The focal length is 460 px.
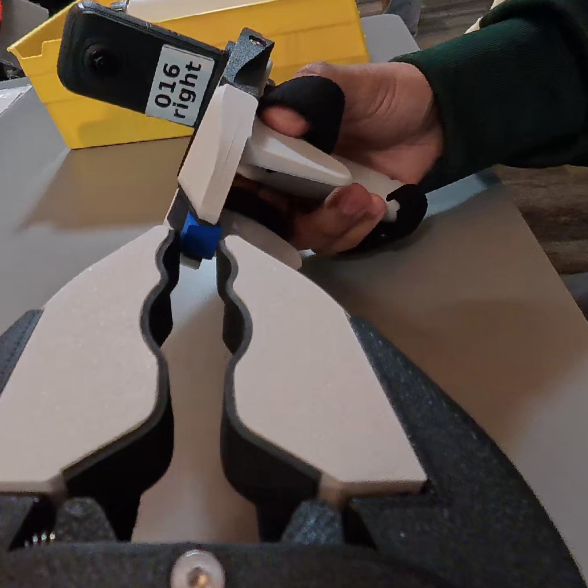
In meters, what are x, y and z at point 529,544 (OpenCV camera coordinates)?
(0.027, 0.030, 0.065)

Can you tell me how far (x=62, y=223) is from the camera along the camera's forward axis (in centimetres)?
32.3

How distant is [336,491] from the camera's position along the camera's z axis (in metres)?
0.067

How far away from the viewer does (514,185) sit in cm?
155.2

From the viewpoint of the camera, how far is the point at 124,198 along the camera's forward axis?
343 mm

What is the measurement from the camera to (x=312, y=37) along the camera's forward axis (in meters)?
0.344

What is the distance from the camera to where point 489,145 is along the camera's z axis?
0.271 metres

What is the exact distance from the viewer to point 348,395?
0.080 meters

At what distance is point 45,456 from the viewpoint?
0.062 m

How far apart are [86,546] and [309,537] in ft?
0.089

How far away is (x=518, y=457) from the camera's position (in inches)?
7.51

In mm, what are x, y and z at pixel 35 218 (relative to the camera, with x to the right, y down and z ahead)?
(-210, -62, 332)

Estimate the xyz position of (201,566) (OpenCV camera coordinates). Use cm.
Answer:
(-1.1, 3.1, 5.3)

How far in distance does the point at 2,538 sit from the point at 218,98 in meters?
0.139
